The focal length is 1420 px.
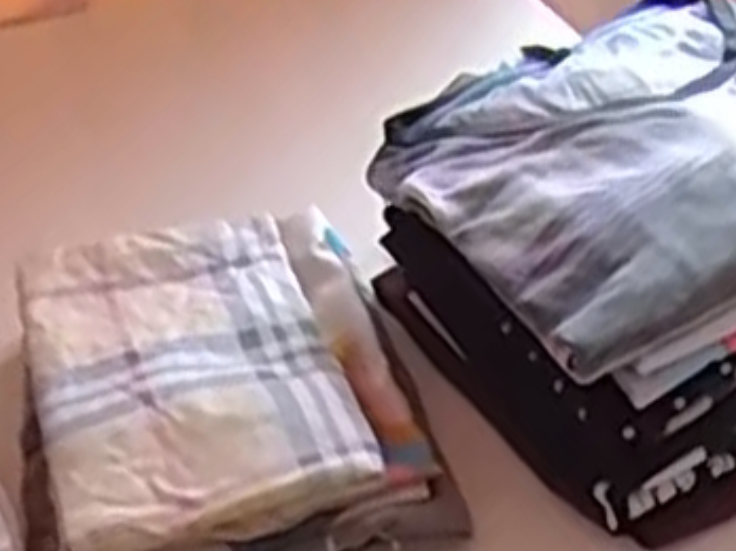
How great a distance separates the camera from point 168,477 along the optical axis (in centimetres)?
64.8

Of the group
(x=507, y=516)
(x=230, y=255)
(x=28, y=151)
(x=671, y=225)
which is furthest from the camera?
(x=28, y=151)

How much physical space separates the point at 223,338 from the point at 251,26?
610 millimetres

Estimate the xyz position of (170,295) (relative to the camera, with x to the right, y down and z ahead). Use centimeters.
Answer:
(-10.5, 1.1, 76.5)

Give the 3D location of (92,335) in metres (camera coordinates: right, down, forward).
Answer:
(-0.140, 0.031, 0.735)

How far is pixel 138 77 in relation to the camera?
1.25m

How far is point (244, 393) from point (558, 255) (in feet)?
0.54

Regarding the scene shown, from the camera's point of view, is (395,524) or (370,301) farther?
(370,301)

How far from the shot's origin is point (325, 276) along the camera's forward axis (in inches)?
31.24

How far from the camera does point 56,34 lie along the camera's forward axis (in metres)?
1.18

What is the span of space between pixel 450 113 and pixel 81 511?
0.28 metres

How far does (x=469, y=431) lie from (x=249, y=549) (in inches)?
5.77

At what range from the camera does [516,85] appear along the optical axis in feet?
2.43

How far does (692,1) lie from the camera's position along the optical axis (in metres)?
0.79

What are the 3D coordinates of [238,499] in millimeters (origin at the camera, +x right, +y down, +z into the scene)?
(-57, 99, 631)

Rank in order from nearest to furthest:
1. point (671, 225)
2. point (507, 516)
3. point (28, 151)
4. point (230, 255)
point (671, 225) → point (507, 516) → point (230, 255) → point (28, 151)

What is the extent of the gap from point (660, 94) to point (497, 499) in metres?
0.22

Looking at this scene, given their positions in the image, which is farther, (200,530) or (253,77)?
(253,77)

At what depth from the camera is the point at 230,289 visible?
2.507 ft

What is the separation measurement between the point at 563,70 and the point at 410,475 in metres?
0.23

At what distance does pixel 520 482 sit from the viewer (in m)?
0.72

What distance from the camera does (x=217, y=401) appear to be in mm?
676

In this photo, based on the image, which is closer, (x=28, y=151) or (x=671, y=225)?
(x=671, y=225)
